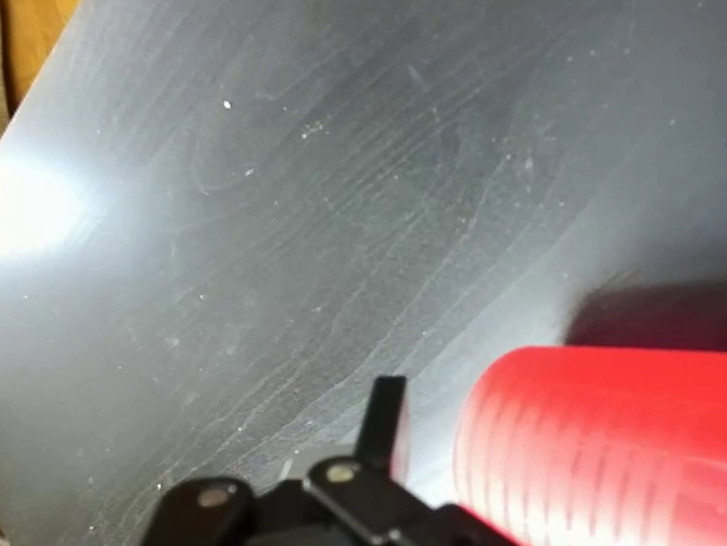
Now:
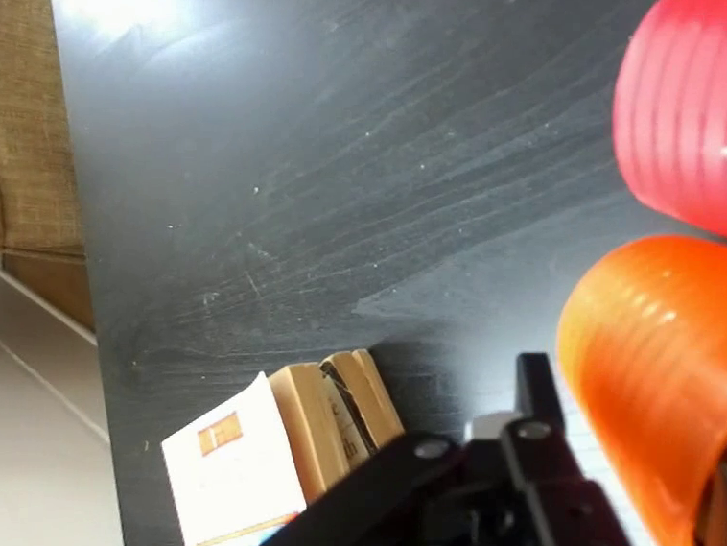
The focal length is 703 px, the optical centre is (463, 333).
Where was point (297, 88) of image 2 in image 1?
[163, 396]
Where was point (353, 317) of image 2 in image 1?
out of view
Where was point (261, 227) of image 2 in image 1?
hidden
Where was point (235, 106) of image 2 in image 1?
[112, 416]
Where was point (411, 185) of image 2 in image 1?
[293, 468]
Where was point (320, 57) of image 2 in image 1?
[173, 368]
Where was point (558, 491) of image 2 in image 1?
on the gripper
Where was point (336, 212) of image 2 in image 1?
hidden
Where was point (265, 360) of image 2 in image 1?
out of view
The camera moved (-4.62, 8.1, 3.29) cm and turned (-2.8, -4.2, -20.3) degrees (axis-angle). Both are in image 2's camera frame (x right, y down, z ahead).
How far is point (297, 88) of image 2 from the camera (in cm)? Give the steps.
Match in image 1: (163, 396)
Lens distortion: small
Corrected for the turn = (163, 396) rotated by (2.8, 4.2, 20.3) degrees = (224, 265)
Shift in y = 265 − 88 = 177 px
Pixels from centre = 265 − 333 = -68 px
Depth = (focal length × move down − pixels from centre × move ahead) ÷ shift = (703 × 8.1 − (-68) × 3.29) ÷ 177 = (5694.3 − (-223.72)) ÷ 177 = 5918.02 ÷ 177 = 33.4 cm
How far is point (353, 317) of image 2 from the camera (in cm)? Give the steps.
Match in image 1: out of view, so can't triangulate
Estimated depth ≈ 32.3 cm
